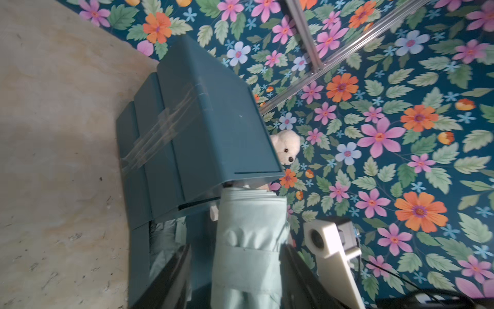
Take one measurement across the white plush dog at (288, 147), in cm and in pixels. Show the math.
Physical size ≈ 11.3 cm
Edge pixels: (281, 130), (294, 159)
Size in the image = √((294 - 281)² + (159 - 130)²) = 32 px
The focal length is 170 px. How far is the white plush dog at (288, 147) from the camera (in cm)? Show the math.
Depth = focal length · physical size / size in the image = 170 · 11.3 / 32 = 60.0 cm
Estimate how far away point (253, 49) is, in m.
0.636
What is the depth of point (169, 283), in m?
0.072
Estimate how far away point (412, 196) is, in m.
0.579
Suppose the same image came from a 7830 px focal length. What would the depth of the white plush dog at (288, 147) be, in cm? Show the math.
Depth = focal length · physical size / size in the image = 7830 · 11.3 / 32 = 2765.0 cm
